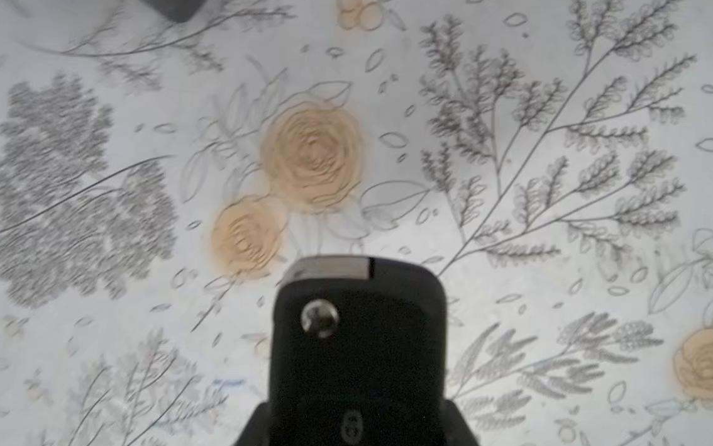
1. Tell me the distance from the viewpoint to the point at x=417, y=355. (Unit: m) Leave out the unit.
0.077
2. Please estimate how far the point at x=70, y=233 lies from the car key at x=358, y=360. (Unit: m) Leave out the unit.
0.158
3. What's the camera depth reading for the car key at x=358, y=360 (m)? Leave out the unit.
0.077
